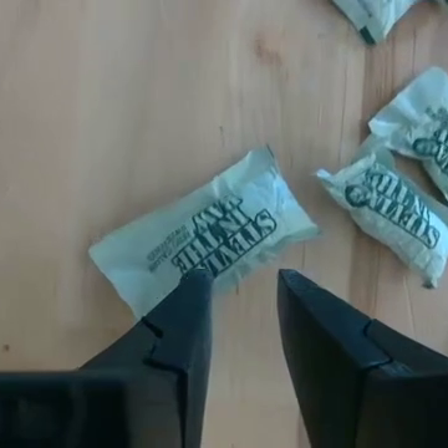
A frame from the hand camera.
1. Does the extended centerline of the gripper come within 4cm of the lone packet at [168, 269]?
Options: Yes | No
Yes
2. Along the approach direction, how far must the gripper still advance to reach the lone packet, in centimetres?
0.7cm.
